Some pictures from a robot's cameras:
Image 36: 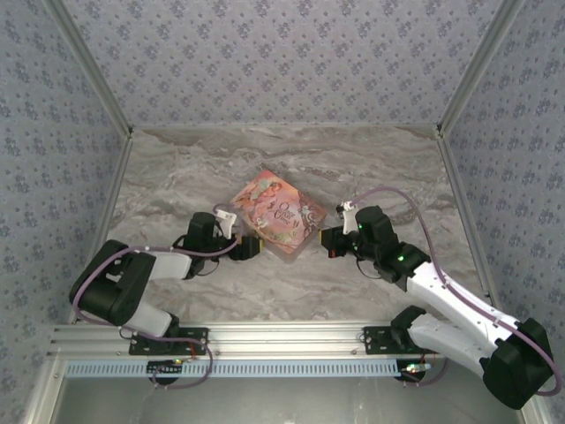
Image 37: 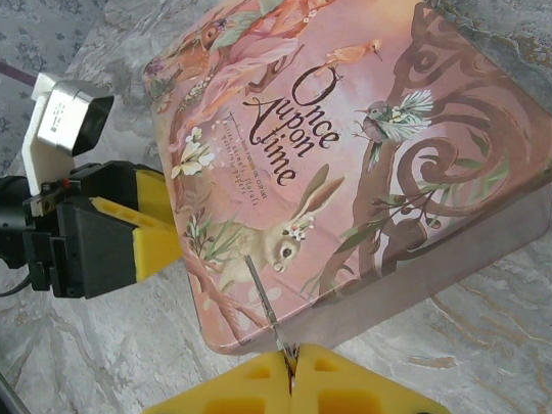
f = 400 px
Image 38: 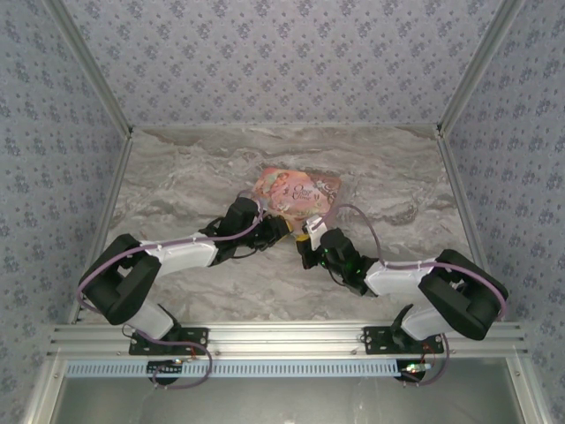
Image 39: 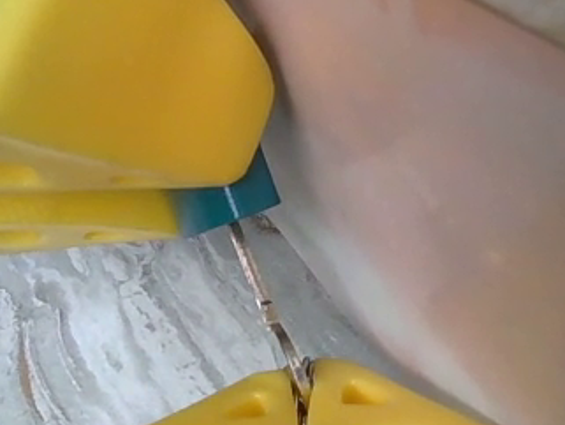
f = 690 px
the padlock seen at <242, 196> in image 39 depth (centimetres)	8.6
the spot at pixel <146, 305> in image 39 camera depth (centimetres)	18.6
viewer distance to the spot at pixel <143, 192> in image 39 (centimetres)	9.5
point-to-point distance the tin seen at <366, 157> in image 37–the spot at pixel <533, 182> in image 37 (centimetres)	6.8
